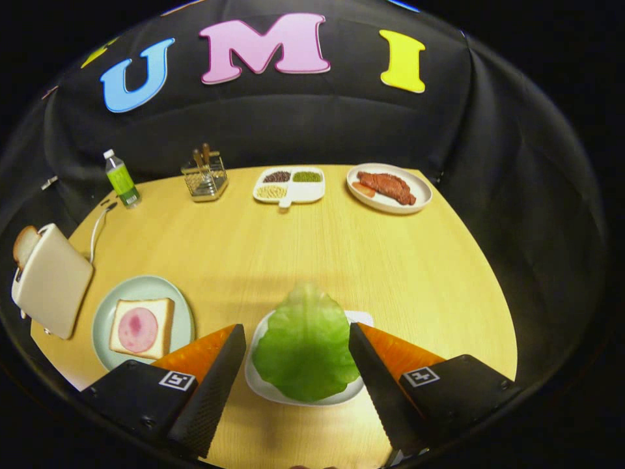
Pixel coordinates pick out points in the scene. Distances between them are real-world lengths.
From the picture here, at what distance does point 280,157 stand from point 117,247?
1.847 feet

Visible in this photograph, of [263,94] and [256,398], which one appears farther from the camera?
[263,94]

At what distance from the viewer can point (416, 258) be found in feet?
1.064

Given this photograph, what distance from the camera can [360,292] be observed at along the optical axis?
0.918ft

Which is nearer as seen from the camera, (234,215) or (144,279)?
(144,279)

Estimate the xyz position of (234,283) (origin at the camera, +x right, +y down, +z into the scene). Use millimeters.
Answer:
(-114, 83, 292)

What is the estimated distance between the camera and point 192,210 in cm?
44.8

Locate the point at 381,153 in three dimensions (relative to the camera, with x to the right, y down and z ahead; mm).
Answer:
(242, -322, 664)

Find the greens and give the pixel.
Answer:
(304, 351)

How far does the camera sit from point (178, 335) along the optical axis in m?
0.209

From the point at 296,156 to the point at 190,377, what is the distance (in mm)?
690

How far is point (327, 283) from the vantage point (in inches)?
11.59

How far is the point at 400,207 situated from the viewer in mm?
397

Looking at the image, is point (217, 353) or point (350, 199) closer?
point (217, 353)

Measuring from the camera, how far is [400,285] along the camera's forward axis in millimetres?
286

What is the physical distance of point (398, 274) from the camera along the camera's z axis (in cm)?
30.2

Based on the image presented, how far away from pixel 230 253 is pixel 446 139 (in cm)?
85.0

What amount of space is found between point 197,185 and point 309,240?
0.315 m
